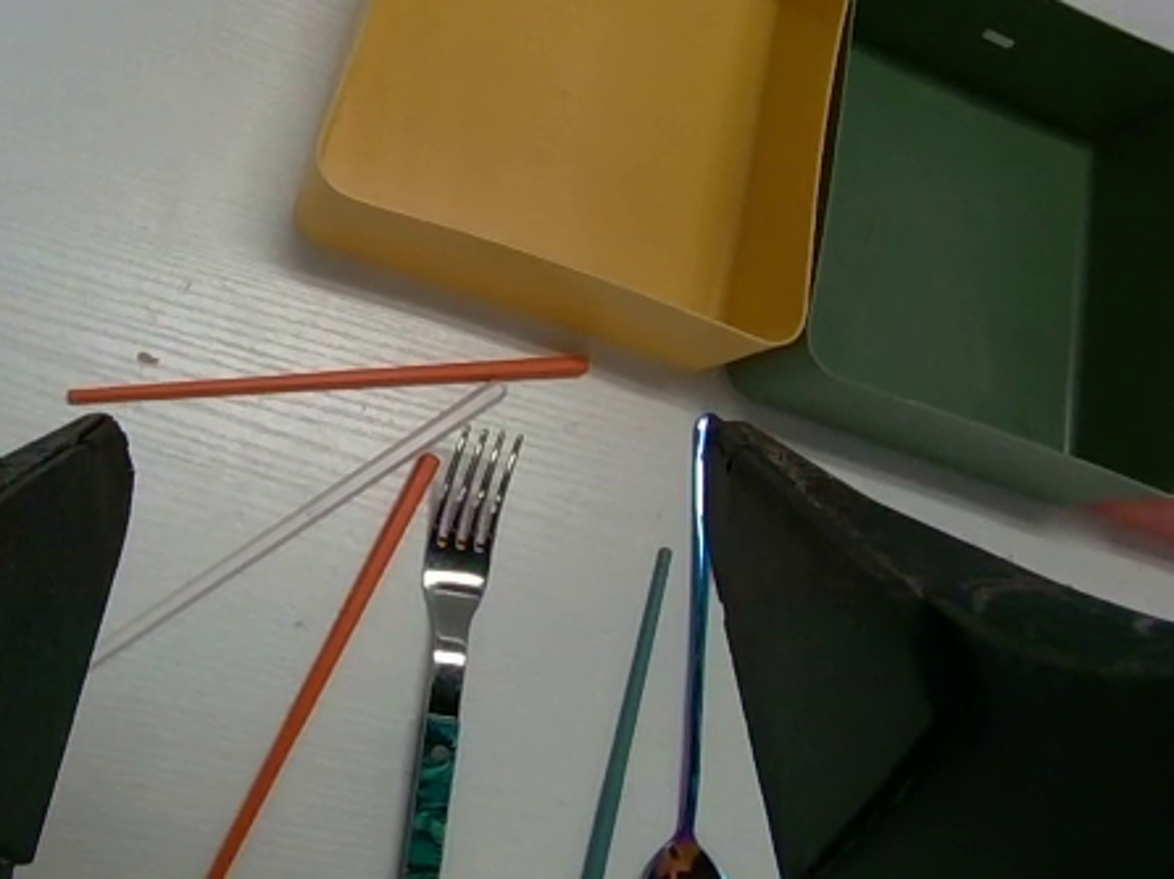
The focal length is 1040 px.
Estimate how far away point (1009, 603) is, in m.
0.079
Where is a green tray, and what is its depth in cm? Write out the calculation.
Location: (1004, 327)
Opposite edges: (950, 467), (1087, 16)
Size in pixels = sqrt((1087 - 950)^2 + (467 - 16)^2) = 471 px
Actual size: about 20.5 cm
Depth = focal length * actual size / size in pixels = 1040 * 20.5 / 471 = 45.3 cm
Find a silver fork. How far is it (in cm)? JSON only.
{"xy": [472, 498], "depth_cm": 37.6}
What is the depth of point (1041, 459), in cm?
40.3
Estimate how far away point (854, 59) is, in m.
0.479
